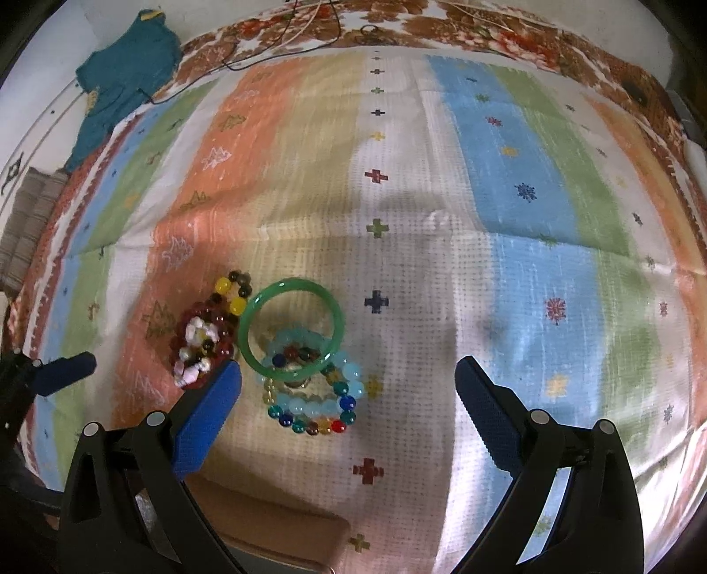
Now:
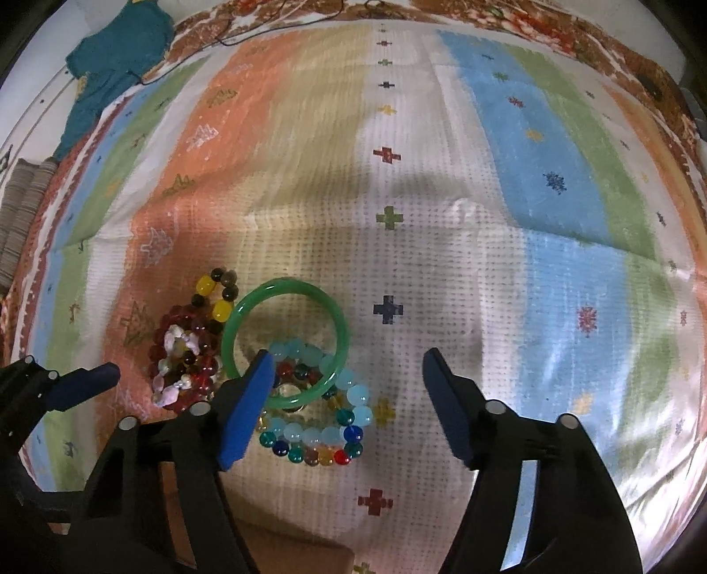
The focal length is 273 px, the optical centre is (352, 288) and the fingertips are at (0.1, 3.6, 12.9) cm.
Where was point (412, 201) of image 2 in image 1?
[396, 214]
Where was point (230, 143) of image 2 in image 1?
[242, 164]
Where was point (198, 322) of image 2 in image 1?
[217, 314]
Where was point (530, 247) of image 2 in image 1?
[496, 248]
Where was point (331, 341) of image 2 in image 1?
[329, 328]
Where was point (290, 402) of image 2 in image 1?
[293, 375]
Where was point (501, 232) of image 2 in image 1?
[470, 237]
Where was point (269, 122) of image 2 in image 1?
[276, 146]
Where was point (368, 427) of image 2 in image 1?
[361, 400]
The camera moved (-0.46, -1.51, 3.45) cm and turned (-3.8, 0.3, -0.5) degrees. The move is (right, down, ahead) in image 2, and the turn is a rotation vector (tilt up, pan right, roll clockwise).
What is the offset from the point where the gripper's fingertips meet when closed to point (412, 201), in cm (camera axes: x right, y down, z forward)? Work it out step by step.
Match in image 1: (396, 214)
Lens distortion: too large to triangulate
Estimated depth ≈ 15.8 cm
Right of the camera ≈ 3.7 cm
Down from the camera ≈ -5.3 cm
Offset = (right, down, depth) − fingertips = (3.7, -5.3, 15.8) − (0.1, 3.6, 12.9) = (3.6, -8.9, 2.9) cm
If I closed now, would that point be between the fingertips? no
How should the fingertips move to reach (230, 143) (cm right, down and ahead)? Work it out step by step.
Match in image 1: (242, 164)
Lens distortion: too large to triangulate
Estimated depth ≈ 20.9 cm
Right of the camera ≈ -11.3 cm
Down from the camera ≈ -13.6 cm
Offset = (right, down, depth) − fingertips = (-11.3, -13.6, 20.9) − (0.1, 3.6, 12.9) = (-11.4, -17.2, 8.0) cm
If I closed now, would that point be between the fingertips? no
